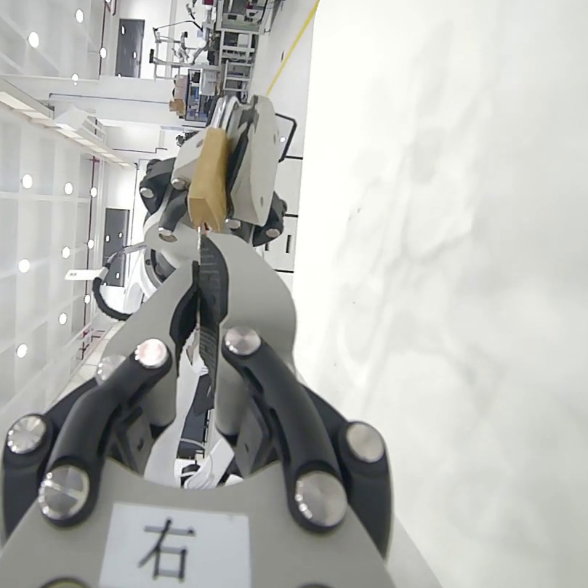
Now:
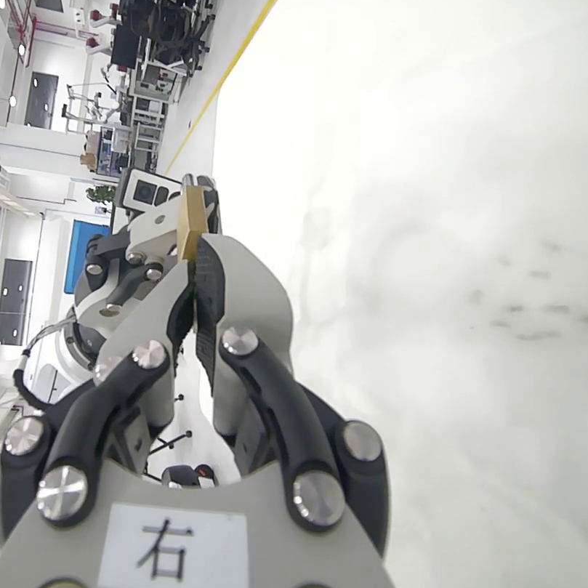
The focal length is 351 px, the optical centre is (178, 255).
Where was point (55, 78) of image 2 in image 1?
[141, 22]
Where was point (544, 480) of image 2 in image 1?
out of view
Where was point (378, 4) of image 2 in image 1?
out of view
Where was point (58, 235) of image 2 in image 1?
hidden
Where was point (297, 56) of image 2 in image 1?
out of view
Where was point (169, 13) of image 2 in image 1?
out of view
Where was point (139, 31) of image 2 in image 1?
out of view
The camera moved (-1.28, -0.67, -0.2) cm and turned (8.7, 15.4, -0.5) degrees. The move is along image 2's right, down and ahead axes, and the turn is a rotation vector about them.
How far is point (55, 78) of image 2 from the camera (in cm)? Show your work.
In image 1: (141, 22)
Lens distortion: small
With the camera's turn undone = (141, 22) rotated by (-8.7, -15.4, 0.5) degrees = (50, 80)
Disparity in x = 50 - 55 = -5 px, too small to triangulate
Depth by eye ~ 609.2 cm
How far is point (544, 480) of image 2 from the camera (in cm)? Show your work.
In image 1: out of view, so can't triangulate
Depth by eye ~ 12.6 cm
